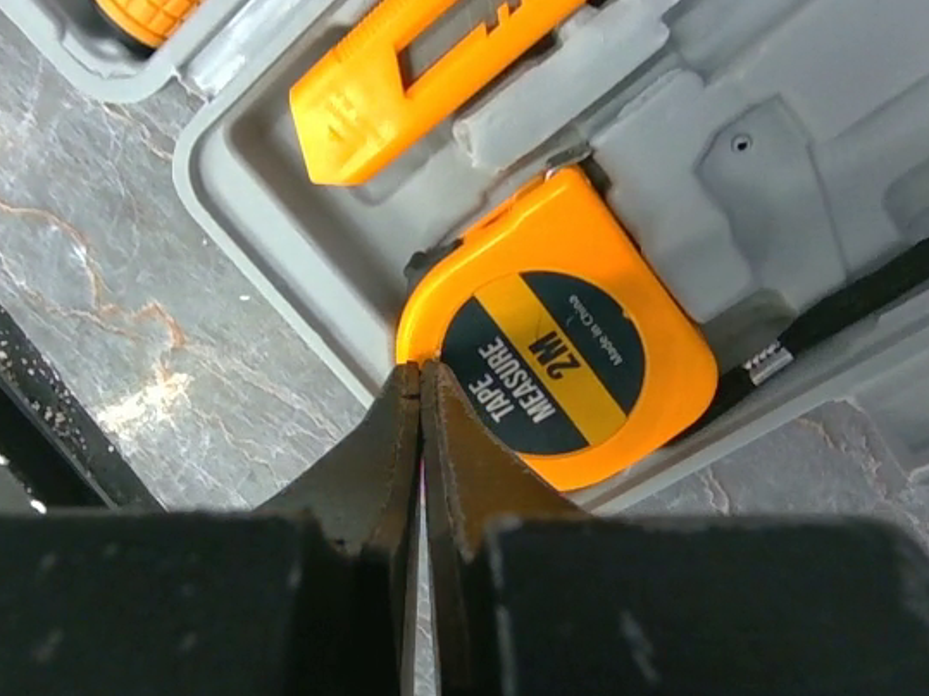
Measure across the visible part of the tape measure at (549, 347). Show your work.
Physical size ≈ 5.9 cm
Edges: (465, 232), (633, 462)
Size in pixels = sqrt((633 - 465)^2 + (462 - 232)^2) = 285 px
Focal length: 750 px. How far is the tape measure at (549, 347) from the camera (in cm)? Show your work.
Depth = focal length * physical size / size in pixels = 750 * 5.9 / 285 = 15.5 cm
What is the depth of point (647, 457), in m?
0.16
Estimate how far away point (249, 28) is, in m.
0.14
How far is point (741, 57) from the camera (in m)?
0.13
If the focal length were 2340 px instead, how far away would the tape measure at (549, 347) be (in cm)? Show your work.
Depth = focal length * physical size / size in pixels = 2340 * 5.9 / 285 = 48.4 cm
